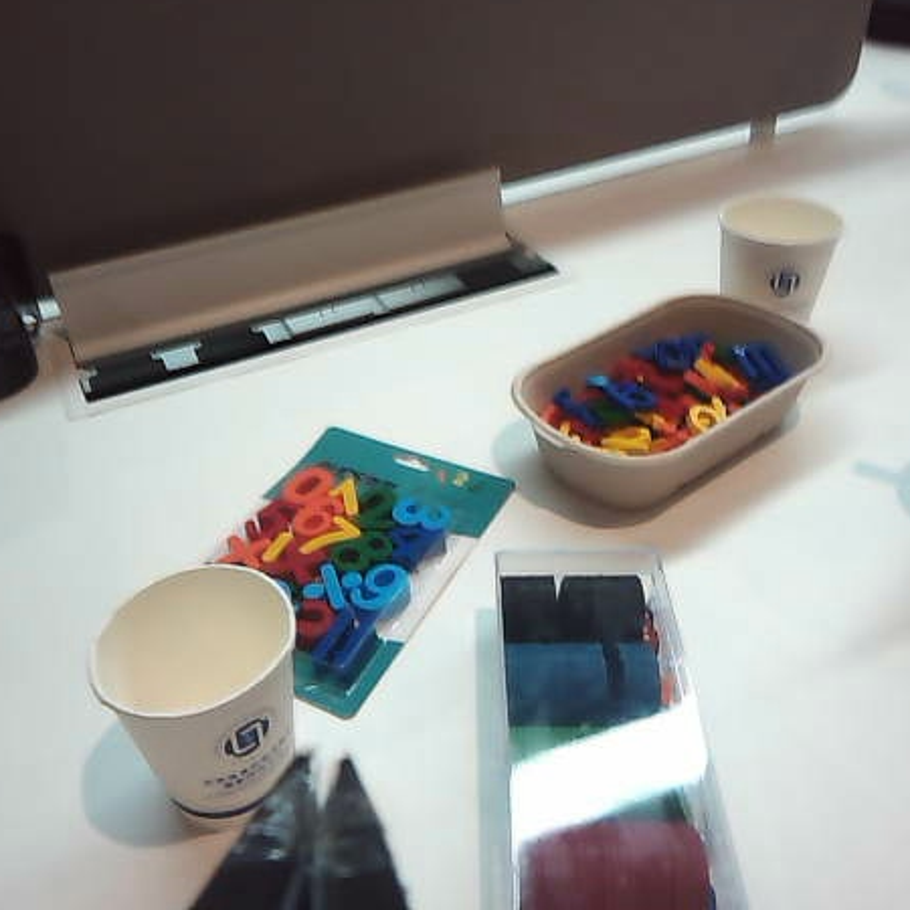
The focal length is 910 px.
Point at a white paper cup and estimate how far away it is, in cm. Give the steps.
Position in the image: (777, 237)
Edge pixels: (723, 231), (827, 268)
Apparent size = √((827 - 723)² + (268 - 231)²) = 110 px
Real size ≈ 6.8 cm
Distance = focal length × real size / apparent size = 910 × 6.8 / 110 = 56.3 cm
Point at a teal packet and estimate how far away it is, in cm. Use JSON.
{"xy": [367, 526], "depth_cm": 48.9}
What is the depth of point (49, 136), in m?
0.641
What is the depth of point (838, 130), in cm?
93.2
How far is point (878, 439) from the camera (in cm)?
53.5
